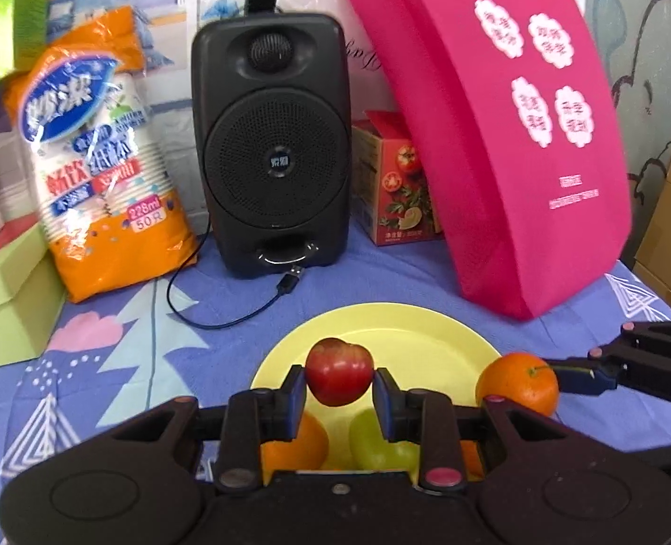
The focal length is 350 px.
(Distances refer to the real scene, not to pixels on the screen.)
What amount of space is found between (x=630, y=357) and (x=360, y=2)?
1.209 feet

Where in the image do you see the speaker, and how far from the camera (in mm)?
(272, 149), 260 mm

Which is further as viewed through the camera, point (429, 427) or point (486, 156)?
point (486, 156)

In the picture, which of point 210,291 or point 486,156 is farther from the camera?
point 210,291

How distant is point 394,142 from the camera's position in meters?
0.305

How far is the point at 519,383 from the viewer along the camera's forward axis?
131mm

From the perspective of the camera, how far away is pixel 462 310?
0.290 meters

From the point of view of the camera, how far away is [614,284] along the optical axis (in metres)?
0.335

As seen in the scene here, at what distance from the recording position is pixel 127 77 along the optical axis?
249 millimetres

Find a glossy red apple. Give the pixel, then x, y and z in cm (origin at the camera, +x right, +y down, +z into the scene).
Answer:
(339, 378), at (0.2, 4.3, 14.0)

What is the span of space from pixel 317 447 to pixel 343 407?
0.050 m

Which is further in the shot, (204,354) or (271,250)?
(271,250)

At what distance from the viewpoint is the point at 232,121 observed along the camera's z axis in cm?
24.0

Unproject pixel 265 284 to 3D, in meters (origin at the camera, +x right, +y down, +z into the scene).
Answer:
(-0.063, 0.010, 0.316)

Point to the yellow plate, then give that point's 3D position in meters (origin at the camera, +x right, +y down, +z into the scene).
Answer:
(421, 337), at (0.067, 0.051, 0.266)

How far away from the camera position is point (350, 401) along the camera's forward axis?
0.144 metres

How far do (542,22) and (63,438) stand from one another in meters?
0.608

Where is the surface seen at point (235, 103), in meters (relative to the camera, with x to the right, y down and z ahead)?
(-0.074, -0.126, 0.234)

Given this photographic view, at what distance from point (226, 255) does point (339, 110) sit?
0.158 m

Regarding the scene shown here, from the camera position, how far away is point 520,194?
25.0 centimetres
